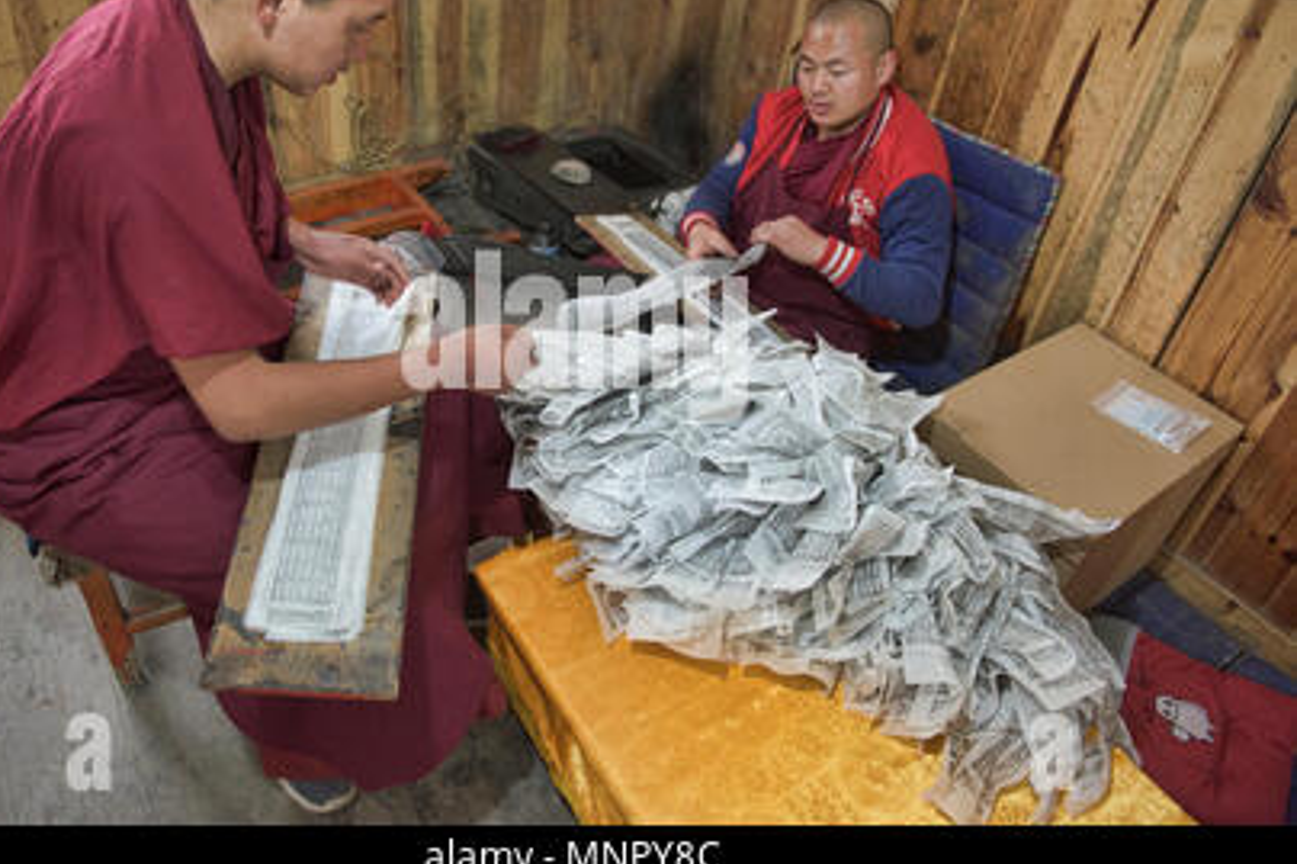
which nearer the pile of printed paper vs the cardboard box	the pile of printed paper
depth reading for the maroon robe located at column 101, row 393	1.40 m
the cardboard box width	0.39 m
